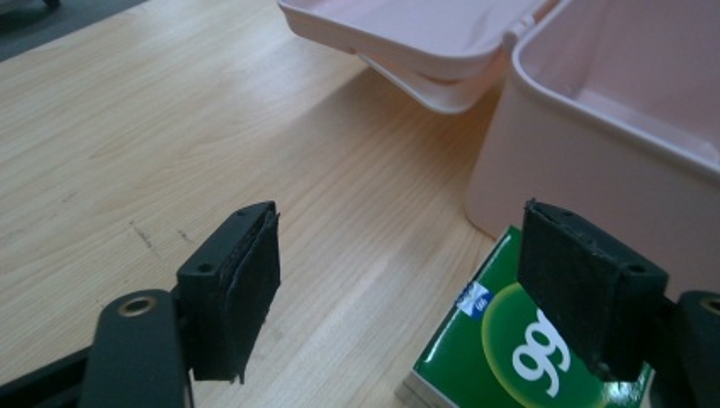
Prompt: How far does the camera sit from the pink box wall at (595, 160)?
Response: 22.6 centimetres

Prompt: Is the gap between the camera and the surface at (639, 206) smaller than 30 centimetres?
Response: yes

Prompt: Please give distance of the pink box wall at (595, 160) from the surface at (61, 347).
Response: 35.6 centimetres

